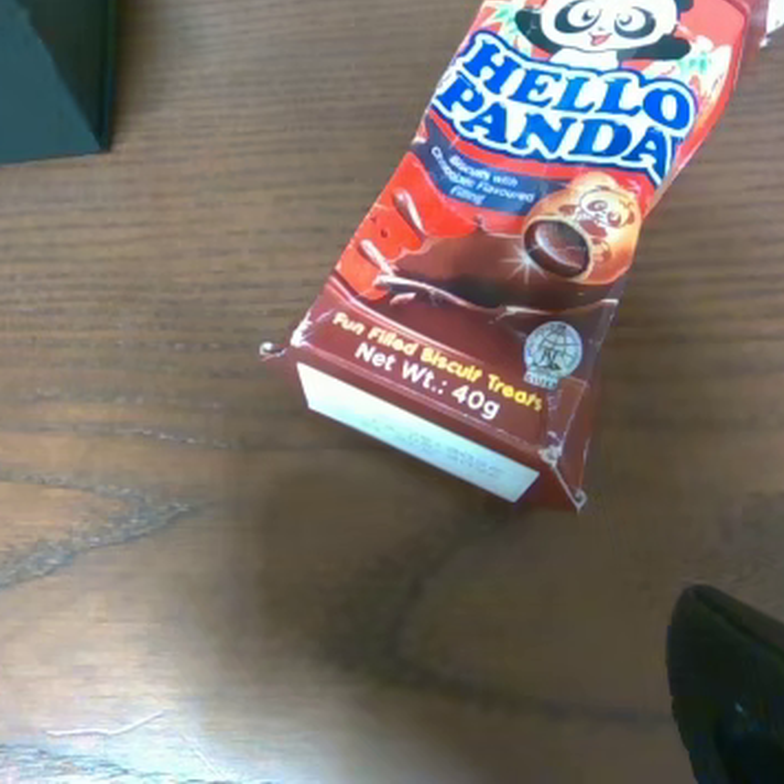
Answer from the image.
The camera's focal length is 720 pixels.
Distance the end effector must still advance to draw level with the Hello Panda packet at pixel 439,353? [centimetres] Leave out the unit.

5.9

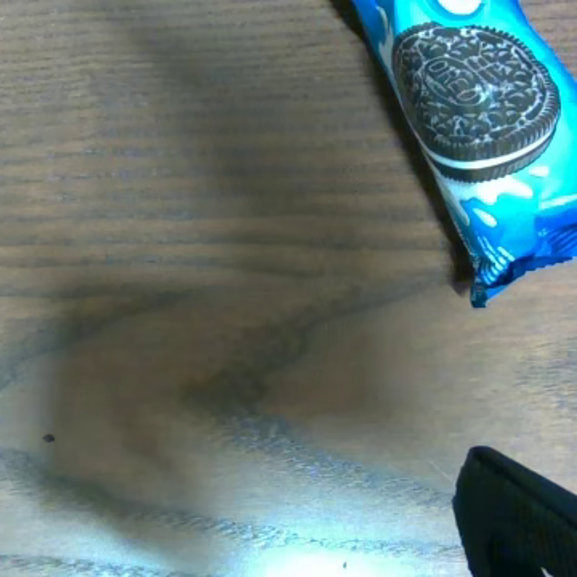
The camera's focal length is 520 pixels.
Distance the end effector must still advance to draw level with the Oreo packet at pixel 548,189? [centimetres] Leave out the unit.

5.6

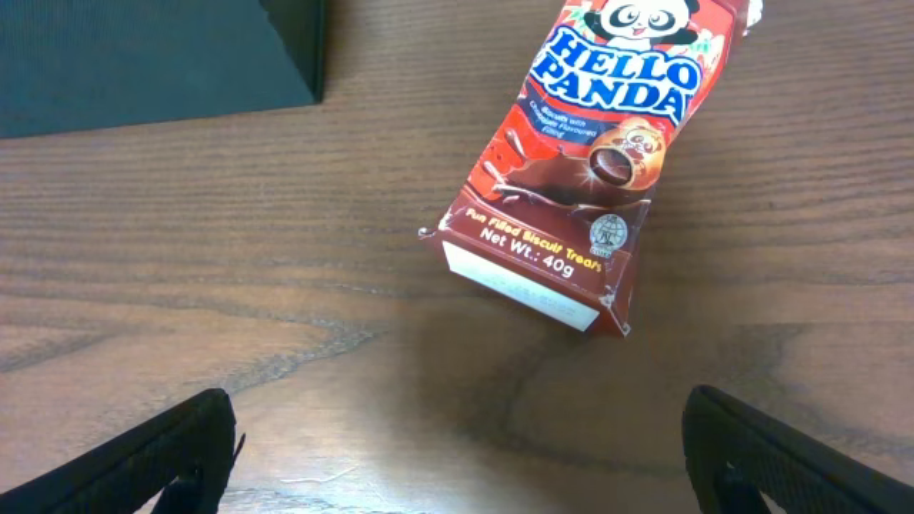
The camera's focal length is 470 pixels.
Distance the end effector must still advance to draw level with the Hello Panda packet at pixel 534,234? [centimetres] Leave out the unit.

5.9

